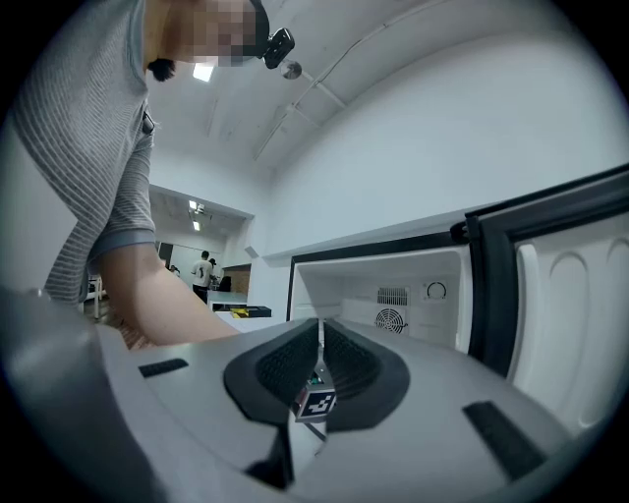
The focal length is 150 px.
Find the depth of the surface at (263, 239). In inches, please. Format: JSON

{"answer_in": 86.6}

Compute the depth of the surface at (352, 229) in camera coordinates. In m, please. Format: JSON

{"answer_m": 0.964}

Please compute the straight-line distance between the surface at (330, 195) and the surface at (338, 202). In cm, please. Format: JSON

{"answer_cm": 13.7}

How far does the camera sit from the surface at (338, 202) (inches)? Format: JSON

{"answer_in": 43.9}

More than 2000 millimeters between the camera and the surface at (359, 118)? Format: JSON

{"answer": false}

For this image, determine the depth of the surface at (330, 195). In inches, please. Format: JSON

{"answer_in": 47.5}

